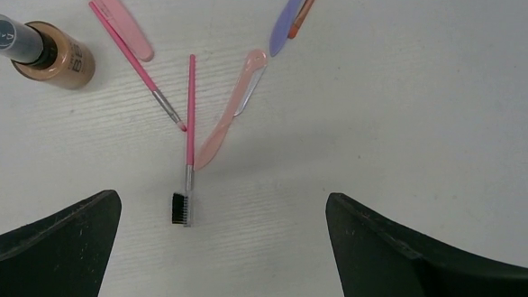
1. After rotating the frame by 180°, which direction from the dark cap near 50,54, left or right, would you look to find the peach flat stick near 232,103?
left
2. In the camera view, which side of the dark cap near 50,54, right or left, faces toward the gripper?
right
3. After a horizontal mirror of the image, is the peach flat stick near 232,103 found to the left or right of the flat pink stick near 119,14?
left
